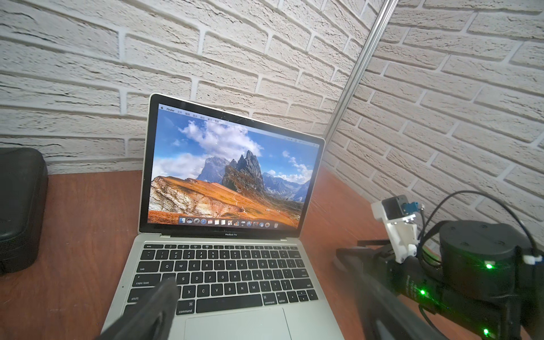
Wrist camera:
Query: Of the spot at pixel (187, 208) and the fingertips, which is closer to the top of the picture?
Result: The spot at pixel (187, 208) is nearer the top of the picture than the fingertips.
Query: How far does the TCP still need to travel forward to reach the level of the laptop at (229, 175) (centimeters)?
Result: Depth-wise, along the approach, the laptop at (229, 175) lies in front of the fingers by 23.9 centimeters.
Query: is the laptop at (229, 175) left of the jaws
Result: Yep
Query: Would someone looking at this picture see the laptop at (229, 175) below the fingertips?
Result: Nope.
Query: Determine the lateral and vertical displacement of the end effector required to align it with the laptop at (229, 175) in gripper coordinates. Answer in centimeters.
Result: In the gripper frame, pointing the fingers straight at the laptop at (229, 175) calls for a shift of 6.8 centimeters to the left and 6.4 centimeters down.
